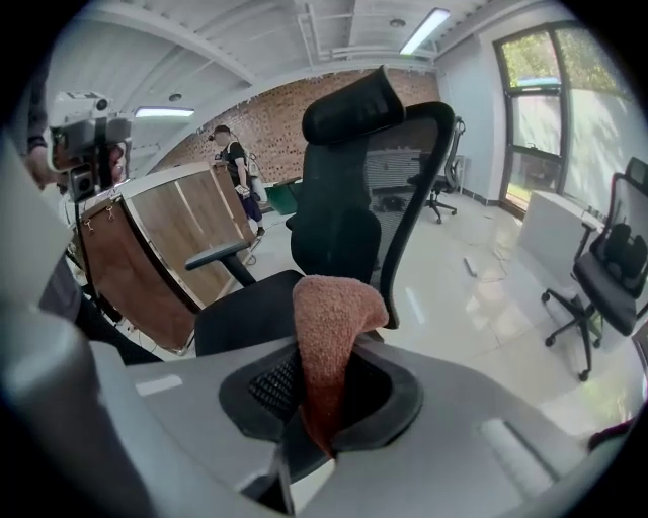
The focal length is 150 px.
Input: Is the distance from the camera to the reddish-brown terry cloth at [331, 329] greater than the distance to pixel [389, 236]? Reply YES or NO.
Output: NO
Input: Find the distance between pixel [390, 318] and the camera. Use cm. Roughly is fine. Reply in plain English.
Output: The z-distance from the camera to pixel [390, 318] is 32 cm.
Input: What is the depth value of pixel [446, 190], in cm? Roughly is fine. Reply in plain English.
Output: Looking through the camera, pixel [446, 190] is about 137 cm away.
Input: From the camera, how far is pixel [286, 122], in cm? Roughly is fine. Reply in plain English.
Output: Looking through the camera, pixel [286, 122] is about 223 cm away.
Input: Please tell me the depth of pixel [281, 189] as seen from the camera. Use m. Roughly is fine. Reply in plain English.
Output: Measured from the camera, pixel [281, 189] is 2.51 m away.
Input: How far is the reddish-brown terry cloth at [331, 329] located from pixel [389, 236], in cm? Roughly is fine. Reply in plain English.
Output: A string stretched from the reddish-brown terry cloth at [331, 329] to pixel [389, 236] would measure 28 cm.
